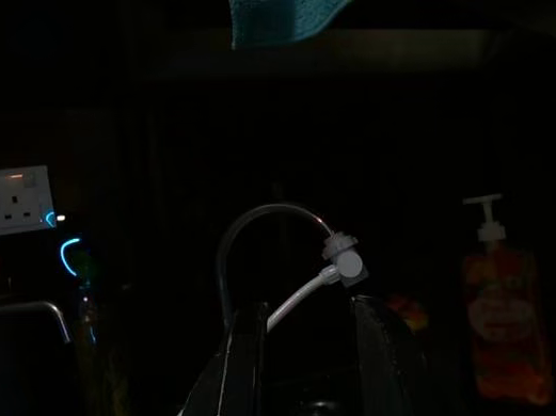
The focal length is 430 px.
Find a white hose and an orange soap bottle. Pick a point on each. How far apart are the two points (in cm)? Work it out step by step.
White hose: at (329, 274), depth: about 49.0 cm
Orange soap bottle: at (511, 362), depth: about 54.3 cm
Offset across the image: about 26.4 cm
Depth offset = 54.3 - 49.0 = 5.3 cm
Total distance = sqrt(offset across the image^2 + depth offset^2) = sqrt(26.4^2 + 5.3^2) = 26.9 cm
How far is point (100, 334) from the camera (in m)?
0.488
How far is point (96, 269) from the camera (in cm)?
52.5
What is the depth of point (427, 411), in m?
0.068
